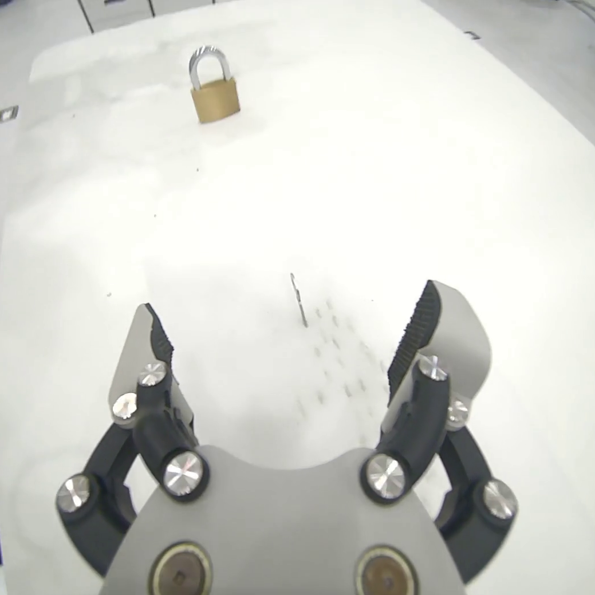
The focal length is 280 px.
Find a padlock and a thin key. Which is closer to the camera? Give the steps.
Padlock: pixel (213, 95), depth ≈ 26.4 cm
Thin key: pixel (298, 298), depth ≈ 19.4 cm
Comparison: 19.4 < 26.4
Closer: thin key
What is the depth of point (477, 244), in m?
0.212
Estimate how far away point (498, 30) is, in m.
1.858
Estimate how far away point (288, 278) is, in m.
0.202
